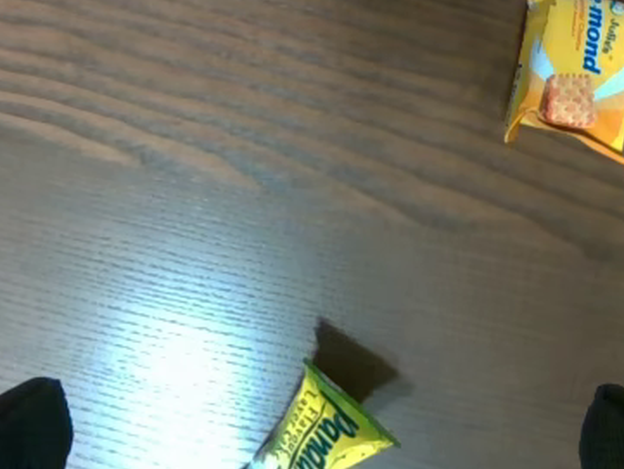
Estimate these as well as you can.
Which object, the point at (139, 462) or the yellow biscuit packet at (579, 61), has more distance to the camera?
The point at (139, 462).

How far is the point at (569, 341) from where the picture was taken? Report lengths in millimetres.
280 millimeters.

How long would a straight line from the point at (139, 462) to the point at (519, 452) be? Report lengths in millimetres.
196 millimeters.

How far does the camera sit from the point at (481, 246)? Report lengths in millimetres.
273 millimeters.

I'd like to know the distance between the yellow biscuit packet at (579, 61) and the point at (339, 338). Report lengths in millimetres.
166 millimeters.

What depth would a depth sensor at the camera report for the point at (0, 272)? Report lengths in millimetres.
276 millimeters.

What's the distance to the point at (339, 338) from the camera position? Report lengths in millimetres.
281 millimeters.

